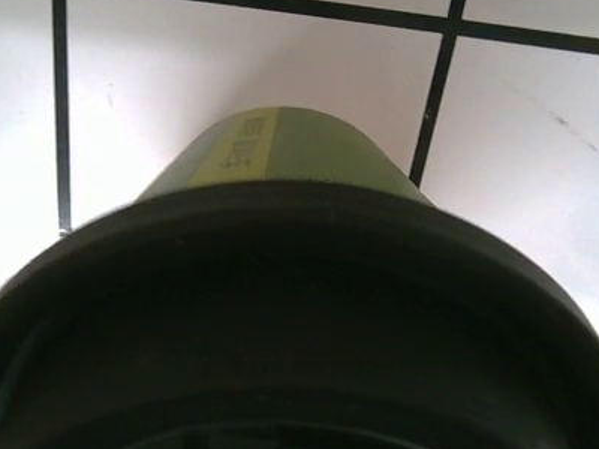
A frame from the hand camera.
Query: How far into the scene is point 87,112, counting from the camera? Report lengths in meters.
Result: About 0.160 m.
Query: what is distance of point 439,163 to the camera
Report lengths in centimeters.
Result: Estimated at 16.9 cm.
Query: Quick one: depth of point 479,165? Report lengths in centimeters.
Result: The depth is 16.9 cm.
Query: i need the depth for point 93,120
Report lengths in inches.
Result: 6.3 in or so.
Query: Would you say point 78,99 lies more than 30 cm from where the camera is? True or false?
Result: False
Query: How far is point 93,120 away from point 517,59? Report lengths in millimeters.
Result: Approximately 114 mm.
